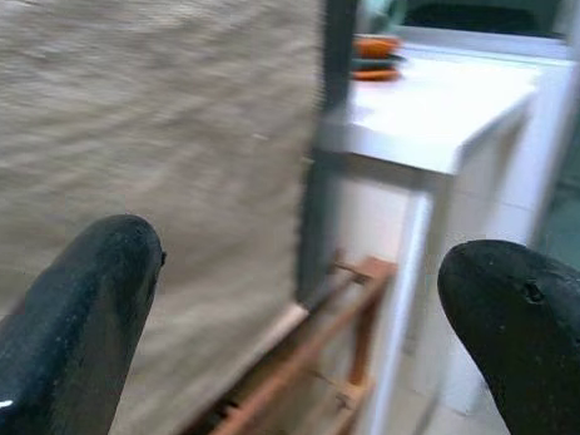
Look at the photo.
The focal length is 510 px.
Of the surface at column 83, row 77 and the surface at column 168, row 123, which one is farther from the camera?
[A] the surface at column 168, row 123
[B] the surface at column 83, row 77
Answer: [A] the surface at column 168, row 123
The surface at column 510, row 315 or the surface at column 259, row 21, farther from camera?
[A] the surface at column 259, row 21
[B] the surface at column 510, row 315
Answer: [A] the surface at column 259, row 21
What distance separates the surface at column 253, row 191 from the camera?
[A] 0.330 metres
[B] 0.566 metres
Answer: [A] 0.330 metres
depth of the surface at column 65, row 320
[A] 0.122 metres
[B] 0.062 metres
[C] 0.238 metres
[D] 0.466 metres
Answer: [B] 0.062 metres
